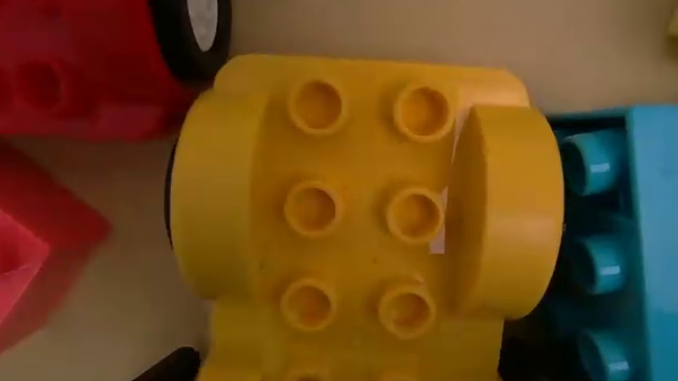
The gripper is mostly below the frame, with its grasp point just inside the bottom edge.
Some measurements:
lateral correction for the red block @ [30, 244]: left
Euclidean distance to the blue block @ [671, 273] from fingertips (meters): 0.061
